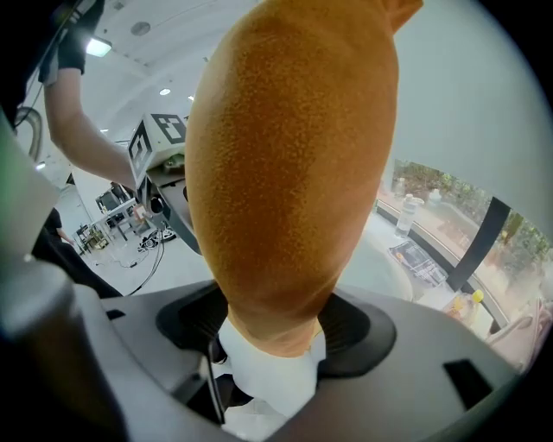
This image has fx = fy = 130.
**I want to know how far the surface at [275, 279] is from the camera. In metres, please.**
Estimated at 0.064 metres.

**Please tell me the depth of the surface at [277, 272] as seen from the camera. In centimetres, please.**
It's roughly 6.2 centimetres from the lens.

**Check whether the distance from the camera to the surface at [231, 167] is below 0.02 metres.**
No.

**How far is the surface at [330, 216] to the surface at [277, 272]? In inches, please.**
1.5 inches or so.

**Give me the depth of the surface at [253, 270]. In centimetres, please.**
It's about 6.3 centimetres away.

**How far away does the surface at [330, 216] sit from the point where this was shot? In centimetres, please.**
I'd say 5.5 centimetres.

